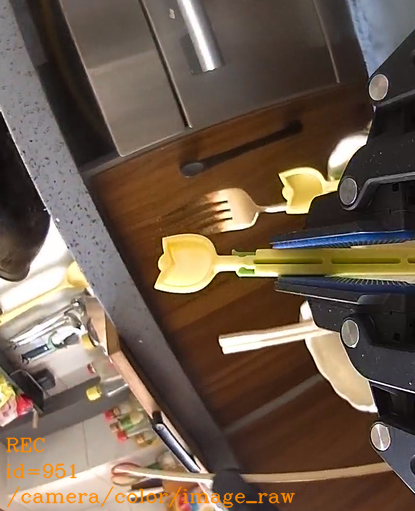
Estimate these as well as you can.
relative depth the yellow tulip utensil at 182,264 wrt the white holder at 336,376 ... -8 centimeters.
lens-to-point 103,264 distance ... 33 centimeters.
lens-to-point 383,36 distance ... 19 centimeters.
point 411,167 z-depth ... 6 centimeters.
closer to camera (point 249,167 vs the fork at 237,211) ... The fork at 237,211.
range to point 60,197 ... 29 centimeters.
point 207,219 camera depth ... 22 centimeters.
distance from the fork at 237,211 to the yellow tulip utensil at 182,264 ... 8 centimeters.
